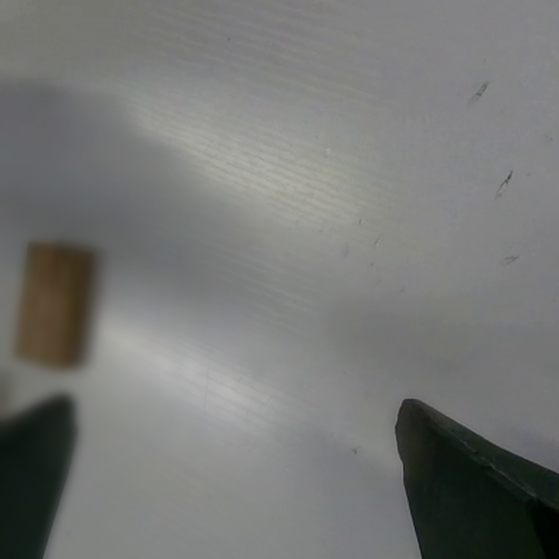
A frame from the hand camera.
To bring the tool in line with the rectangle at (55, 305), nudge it left.
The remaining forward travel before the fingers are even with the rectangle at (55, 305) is 10 centimetres.
